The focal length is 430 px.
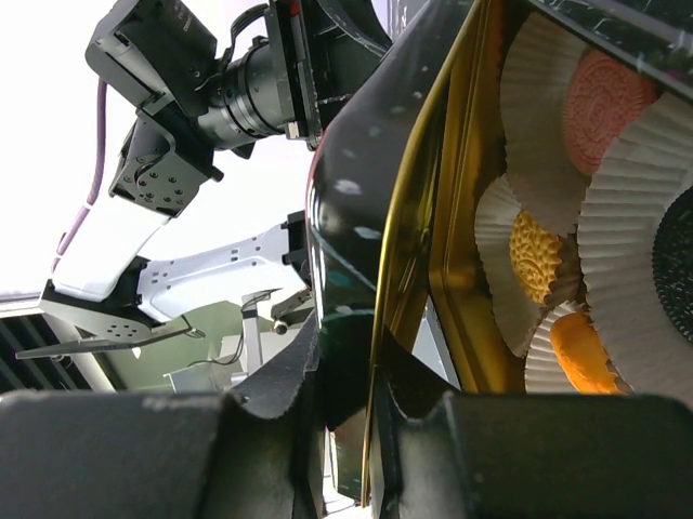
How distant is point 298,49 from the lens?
252 millimetres

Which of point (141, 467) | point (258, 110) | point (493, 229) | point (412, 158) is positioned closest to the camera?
point (141, 467)

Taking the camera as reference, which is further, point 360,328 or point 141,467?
point 360,328

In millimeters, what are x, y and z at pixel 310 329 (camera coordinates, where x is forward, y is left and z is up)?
(123, 12, -19)

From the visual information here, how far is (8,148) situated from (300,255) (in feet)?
1.924

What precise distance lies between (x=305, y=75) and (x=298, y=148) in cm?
51.5

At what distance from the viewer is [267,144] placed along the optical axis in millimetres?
731

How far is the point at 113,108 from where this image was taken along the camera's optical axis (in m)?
0.598

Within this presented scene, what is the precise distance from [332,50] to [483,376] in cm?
20.0

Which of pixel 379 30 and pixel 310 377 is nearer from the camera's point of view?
pixel 310 377

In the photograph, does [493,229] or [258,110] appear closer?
[493,229]

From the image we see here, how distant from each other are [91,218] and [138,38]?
193mm

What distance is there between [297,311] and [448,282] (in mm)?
1363

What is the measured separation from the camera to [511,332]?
0.699 ft

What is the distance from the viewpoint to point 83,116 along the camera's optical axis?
2.206 feet

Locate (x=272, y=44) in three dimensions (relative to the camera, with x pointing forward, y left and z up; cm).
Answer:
(24.8, 4.6, 13.0)

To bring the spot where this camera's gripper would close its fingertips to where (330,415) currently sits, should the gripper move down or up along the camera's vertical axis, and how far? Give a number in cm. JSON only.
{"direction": "down", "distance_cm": 2.3}

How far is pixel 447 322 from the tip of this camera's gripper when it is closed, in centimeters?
9.8

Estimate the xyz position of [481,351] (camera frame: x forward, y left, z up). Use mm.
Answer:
(218, -67, -45)

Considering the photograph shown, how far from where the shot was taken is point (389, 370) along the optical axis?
9.2 centimetres

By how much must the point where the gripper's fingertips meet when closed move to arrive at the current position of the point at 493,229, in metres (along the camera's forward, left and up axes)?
(0.056, -0.071, 0.036)

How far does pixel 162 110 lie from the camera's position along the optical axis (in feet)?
0.990

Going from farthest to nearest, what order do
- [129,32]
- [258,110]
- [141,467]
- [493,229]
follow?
[258,110]
[129,32]
[493,229]
[141,467]

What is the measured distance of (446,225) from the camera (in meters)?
0.220

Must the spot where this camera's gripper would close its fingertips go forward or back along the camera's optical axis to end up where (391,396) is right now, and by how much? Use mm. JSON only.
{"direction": "back", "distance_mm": 73}

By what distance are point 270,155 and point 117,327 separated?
0.390m

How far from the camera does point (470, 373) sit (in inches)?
8.35
